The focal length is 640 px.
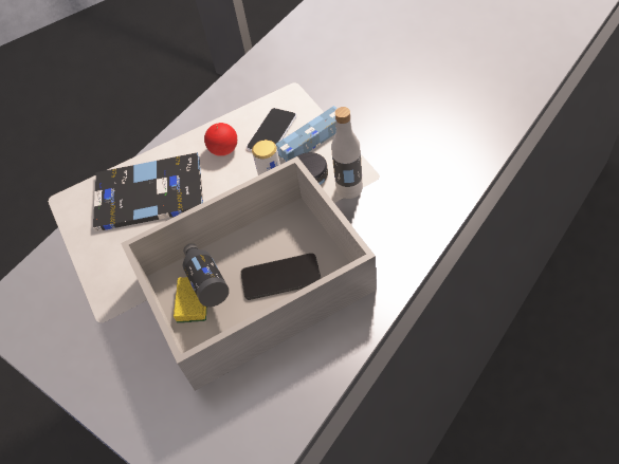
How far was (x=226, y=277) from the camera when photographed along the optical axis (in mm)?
1324

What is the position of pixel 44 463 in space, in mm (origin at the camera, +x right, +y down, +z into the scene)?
(-786, 688, 1896)

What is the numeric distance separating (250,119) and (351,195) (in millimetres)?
366

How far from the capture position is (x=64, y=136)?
8.972 feet

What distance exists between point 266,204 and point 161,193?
0.261 m

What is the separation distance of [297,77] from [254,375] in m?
0.828

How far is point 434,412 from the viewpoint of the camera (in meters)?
1.481

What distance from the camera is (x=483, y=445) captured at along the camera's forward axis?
5.895ft

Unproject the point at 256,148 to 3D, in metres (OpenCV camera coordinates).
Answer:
(-0.111, -0.176, 1.351)

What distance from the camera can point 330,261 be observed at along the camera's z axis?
4.331 ft

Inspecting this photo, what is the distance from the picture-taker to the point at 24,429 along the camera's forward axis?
6.449 ft

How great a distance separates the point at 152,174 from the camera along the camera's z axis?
150.2 cm

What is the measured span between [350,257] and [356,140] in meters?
0.238

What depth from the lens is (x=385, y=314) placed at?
1.239m

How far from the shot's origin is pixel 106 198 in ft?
4.839

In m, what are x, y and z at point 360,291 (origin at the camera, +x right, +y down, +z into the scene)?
(0.098, 0.114, 1.242)

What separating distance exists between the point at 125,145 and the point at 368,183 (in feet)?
5.060

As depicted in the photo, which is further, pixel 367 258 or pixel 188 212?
pixel 188 212

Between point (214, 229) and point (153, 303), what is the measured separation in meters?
0.245
